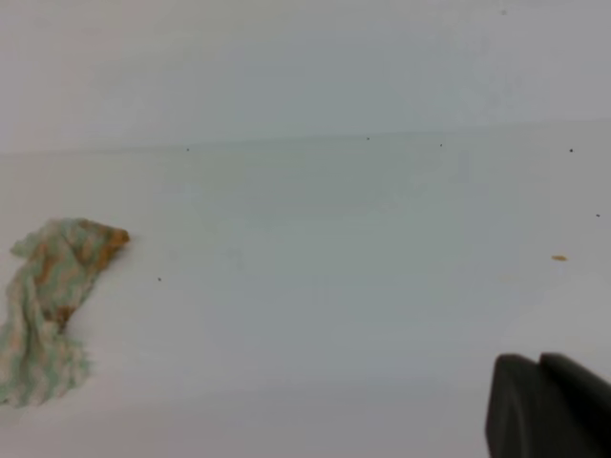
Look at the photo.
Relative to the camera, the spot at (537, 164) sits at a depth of 21 inches.
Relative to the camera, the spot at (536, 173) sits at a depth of 20 inches.
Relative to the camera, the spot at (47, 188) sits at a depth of 21 inches.
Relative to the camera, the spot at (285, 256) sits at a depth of 17 inches.
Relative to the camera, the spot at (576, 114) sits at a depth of 23 inches.
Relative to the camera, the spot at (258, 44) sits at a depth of 21 inches.
